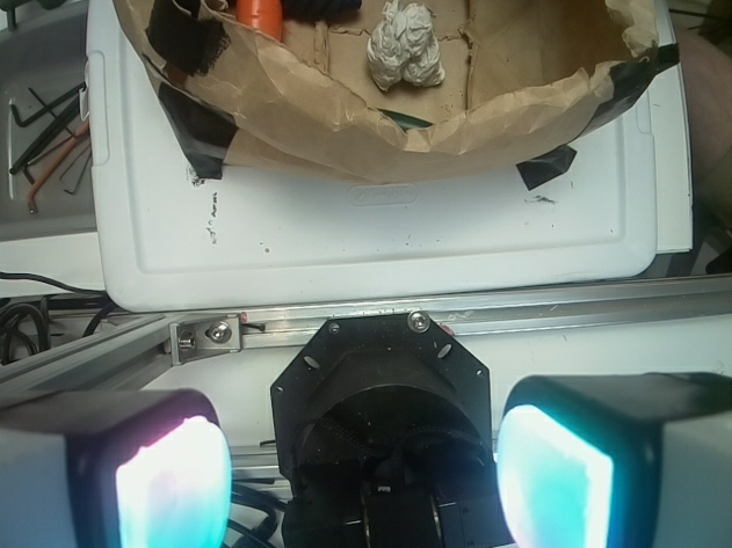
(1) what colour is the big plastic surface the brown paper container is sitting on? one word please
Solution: white
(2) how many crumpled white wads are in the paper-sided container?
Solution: just one
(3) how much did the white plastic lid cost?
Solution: i can't tell the lid's price from a photo.
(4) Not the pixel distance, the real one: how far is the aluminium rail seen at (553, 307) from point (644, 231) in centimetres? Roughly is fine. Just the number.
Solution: 10
